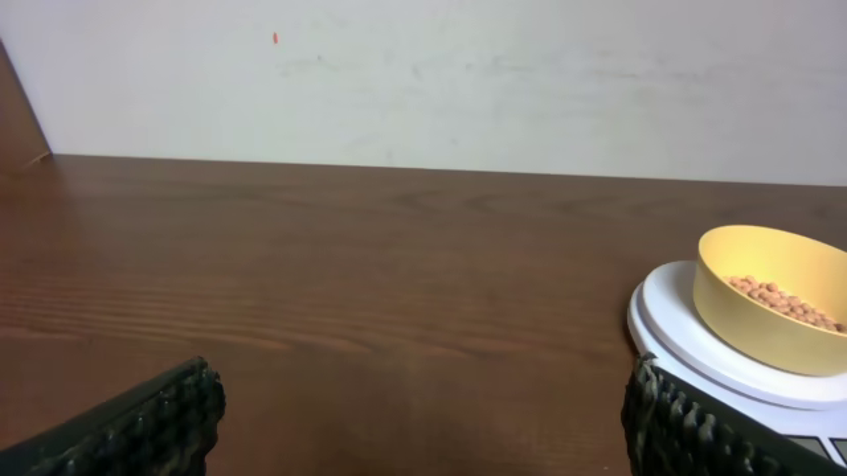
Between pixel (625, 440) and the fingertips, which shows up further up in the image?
The fingertips

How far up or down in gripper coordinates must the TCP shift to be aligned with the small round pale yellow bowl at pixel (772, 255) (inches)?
3.3 down

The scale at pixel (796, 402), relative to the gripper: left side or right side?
right

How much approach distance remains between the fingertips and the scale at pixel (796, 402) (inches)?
4.7

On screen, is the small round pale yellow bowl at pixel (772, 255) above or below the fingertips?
Above

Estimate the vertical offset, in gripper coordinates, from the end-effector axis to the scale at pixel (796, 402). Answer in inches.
5.2 down

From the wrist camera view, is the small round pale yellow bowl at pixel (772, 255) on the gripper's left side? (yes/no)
No

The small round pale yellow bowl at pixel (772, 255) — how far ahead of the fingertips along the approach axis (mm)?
217

